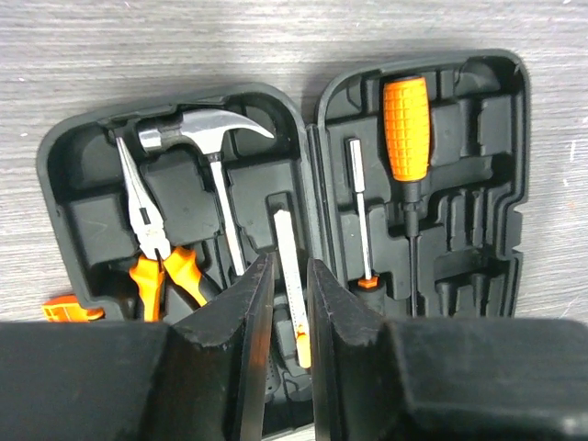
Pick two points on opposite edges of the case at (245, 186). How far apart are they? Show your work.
Real size ≈ 30.1 cm
Endpoints: (43, 190), (527, 182)
Size in pixels = √((527 - 43)² + (190 - 182)²) = 484 px
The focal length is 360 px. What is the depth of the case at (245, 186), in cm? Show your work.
Depth = focal length · real size / size in pixels = 360 · 30.1 / 484 = 22.4 cm
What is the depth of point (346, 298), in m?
0.098
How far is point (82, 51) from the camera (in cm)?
19.7
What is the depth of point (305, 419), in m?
0.284
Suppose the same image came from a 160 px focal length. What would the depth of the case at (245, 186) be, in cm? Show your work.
Depth = focal length · real size / size in pixels = 160 · 30.1 / 484 = 10.0 cm
